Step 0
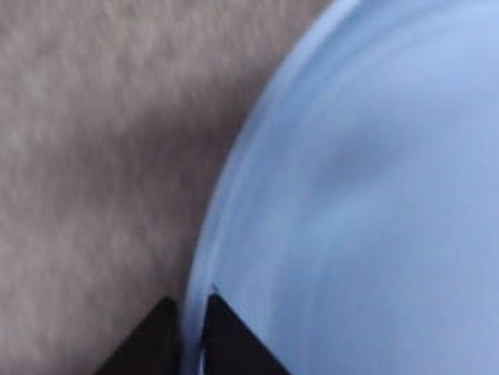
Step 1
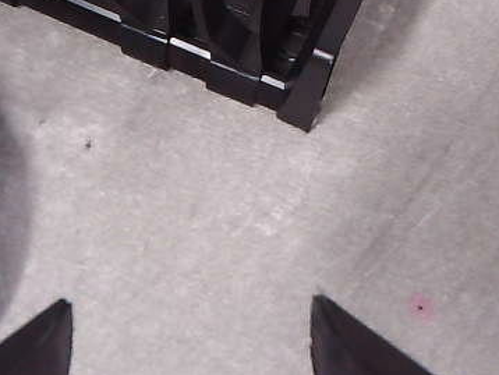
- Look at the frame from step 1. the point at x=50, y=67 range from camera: 287 mm
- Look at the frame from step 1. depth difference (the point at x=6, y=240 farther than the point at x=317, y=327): 158 mm
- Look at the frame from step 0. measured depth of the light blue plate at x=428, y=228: 165 mm
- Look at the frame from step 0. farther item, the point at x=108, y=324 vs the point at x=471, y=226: the point at x=471, y=226
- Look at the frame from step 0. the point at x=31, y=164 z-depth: 131 mm
